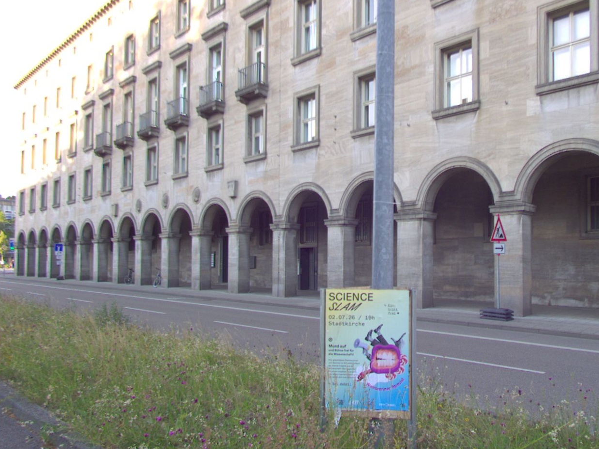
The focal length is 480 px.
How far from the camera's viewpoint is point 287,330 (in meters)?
11.7

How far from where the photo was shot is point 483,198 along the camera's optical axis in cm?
1824

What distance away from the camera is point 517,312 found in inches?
535

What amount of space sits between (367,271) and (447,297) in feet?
14.9

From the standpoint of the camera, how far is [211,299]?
22.9 m

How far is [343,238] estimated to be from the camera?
1929 cm

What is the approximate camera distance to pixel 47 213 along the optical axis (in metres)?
47.7

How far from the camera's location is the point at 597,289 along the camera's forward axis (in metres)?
15.0

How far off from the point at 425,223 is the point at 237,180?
11512 mm

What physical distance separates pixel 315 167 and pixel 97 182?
24.2m

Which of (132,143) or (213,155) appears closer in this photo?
(213,155)

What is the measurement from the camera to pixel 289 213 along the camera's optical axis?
22.1 meters

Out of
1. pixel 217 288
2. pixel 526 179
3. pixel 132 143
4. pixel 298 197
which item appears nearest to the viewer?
pixel 526 179

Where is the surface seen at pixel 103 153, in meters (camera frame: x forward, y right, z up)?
(36.89, -13.94, 4.93)

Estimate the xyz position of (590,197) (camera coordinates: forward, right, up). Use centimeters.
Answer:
(1563, 1003, 94)

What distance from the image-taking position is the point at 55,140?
4685 centimetres

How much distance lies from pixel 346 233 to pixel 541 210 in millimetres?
7406

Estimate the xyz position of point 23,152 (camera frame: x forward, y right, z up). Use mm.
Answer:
(54647, -28615, 7263)

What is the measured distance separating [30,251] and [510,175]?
50.8 m

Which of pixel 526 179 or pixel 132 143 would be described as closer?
pixel 526 179

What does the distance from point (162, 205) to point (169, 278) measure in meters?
4.35

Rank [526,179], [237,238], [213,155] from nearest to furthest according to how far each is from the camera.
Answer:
1. [526,179]
2. [237,238]
3. [213,155]

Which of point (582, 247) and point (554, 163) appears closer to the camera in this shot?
point (554, 163)
